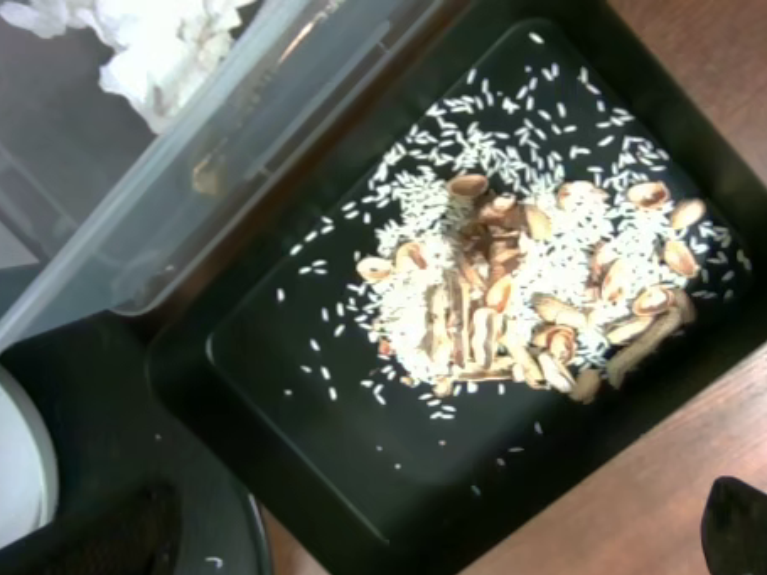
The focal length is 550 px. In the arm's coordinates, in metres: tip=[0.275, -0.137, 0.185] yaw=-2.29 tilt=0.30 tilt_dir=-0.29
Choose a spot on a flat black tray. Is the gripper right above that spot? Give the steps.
Flat black tray: at (292, 365)
Where the gripper would land: (486, 313)
Offset right in the image ≈ -0.106 m
Offset up in the image ≈ -0.034 m
Image right, in the arm's axes = (cos(yaw), sin(yaw)) = (cos(-2.29), sin(-2.29)) = (-0.659, -0.752)
Image up, in the arm's axes = (-sin(yaw), cos(yaw)) = (0.752, -0.659)
Move = offset right · image right + offset up · image up = -0.106 · (-0.659, -0.752) + (-0.034) · (0.752, -0.659) = (0.044, 0.102) m
Goal = tip + move = (0.275, -0.137) + (0.044, 0.102) = (0.319, -0.035) m
Distance to move = √(0.044² + 0.102²) = 0.111 m
Lined up (within 0.02 m)? 0.111 ≥ 0.02, so no
